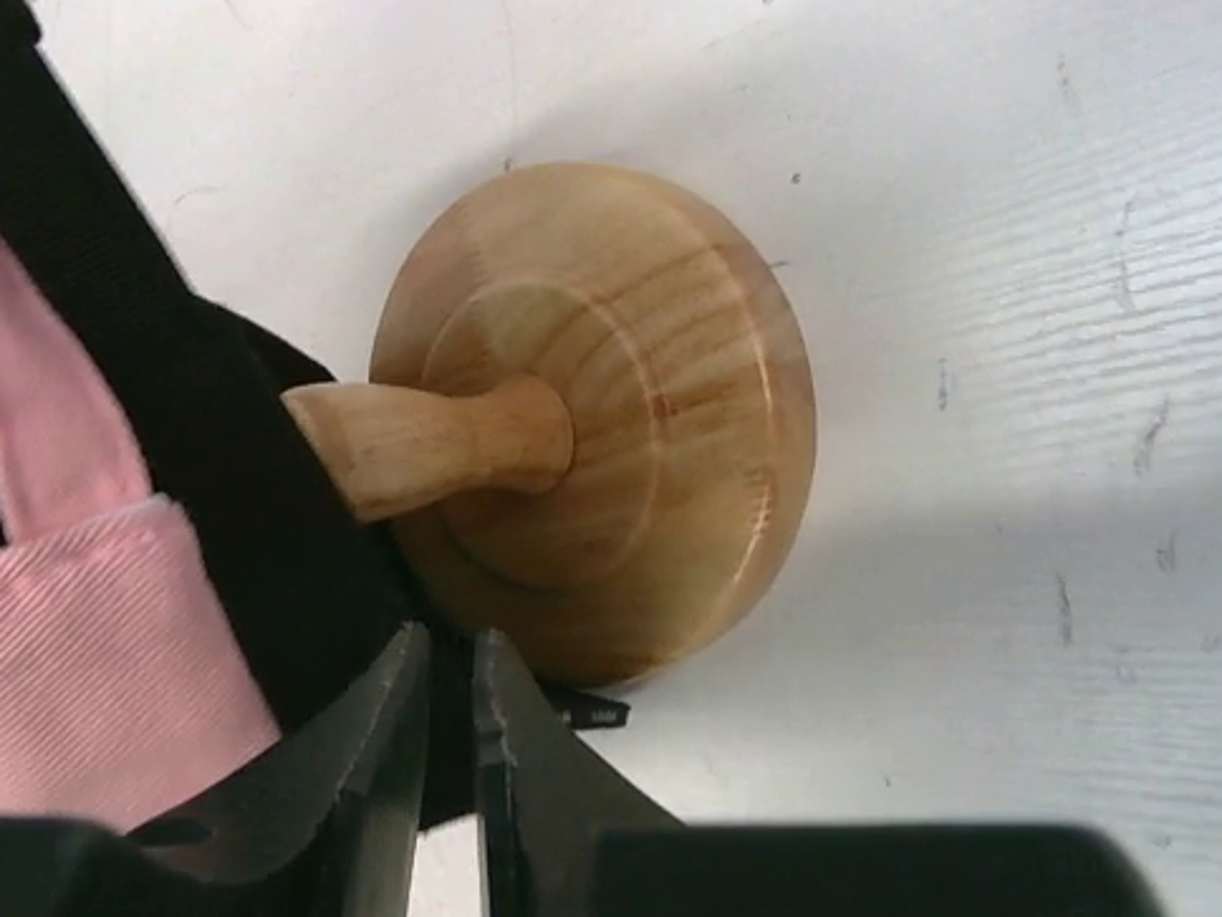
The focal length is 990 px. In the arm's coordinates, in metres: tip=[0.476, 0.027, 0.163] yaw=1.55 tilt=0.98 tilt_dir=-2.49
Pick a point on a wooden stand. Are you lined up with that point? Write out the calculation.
Wooden stand: at (617, 402)
Going straight down, the gripper lands at: (855, 533)
Gap right in the image ≈ -0.062 m
Gap up in the image ≈ 0.033 m
Image right, in the arm's axes = (cos(yaw), sin(yaw)) = (cos(1.55), sin(1.55)) = (0.021, 1.000)
Image up, in the arm's axes = (-sin(yaw), cos(yaw)) = (-1.000, 0.021)
Move = gap right · image right + gap up · image up = -0.062 · (0.021, 1.000) + 0.033 · (-1.000, 0.021) = (-0.034, -0.061) m
Target = tip + move = (0.476, 0.027) + (-0.034, -0.061) = (0.442, -0.034) m
Distance to move = √((-0.034)² + (-0.061)²) = 0.070 m
Lined up (within 0.02 m)? 0.070 ≥ 0.02, so no
